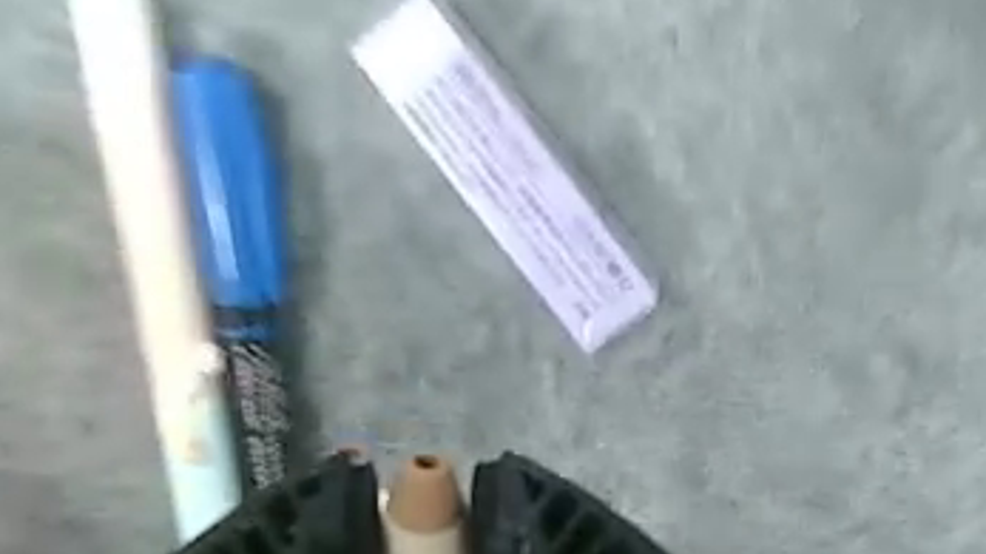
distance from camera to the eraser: 7.7 inches
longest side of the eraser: 2.4 inches
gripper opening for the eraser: 0.6 inches
